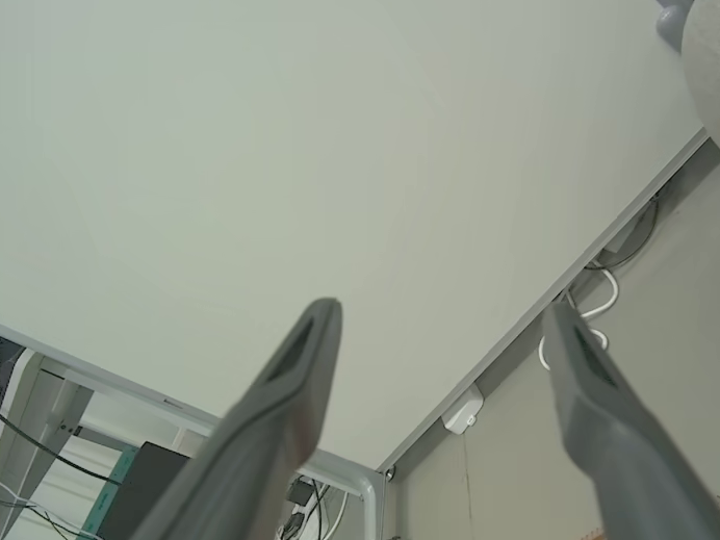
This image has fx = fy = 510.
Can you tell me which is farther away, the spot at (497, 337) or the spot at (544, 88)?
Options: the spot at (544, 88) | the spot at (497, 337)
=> the spot at (497, 337)
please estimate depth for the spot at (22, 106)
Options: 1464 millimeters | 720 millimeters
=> 720 millimeters
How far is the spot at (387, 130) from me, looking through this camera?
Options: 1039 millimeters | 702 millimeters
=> 702 millimeters
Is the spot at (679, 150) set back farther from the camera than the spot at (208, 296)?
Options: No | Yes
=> No
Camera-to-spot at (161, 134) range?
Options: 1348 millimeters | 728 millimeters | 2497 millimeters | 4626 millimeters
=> 728 millimeters
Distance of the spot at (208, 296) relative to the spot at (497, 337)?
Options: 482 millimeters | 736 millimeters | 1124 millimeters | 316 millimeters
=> 482 millimeters
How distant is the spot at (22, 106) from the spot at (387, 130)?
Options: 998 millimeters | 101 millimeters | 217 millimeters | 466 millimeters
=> 466 millimeters
